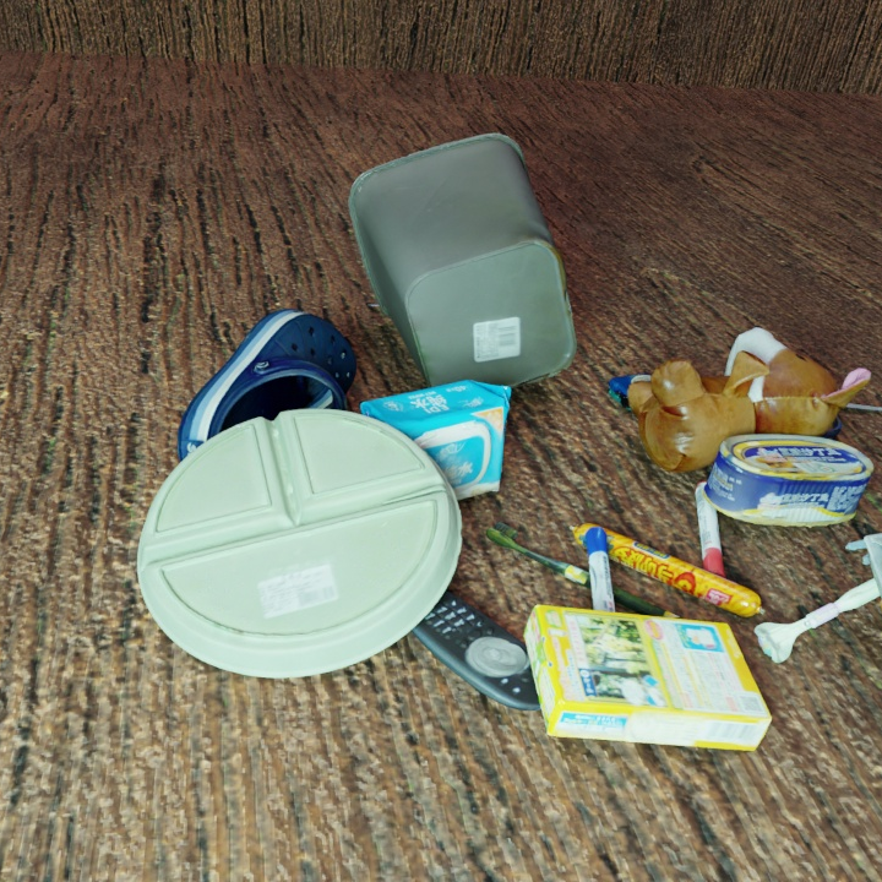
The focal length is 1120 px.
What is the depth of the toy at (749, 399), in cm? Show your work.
Edge pixels: (639, 433), (869, 370)
Physical size ≈ 21.5 cm
Size in pixels = √((869 - 639)² + (433 - 370)²) = 238 px
Distance = focal length · physical size / size in pixels = 1120 · 21.5 / 238 = 101.2 cm
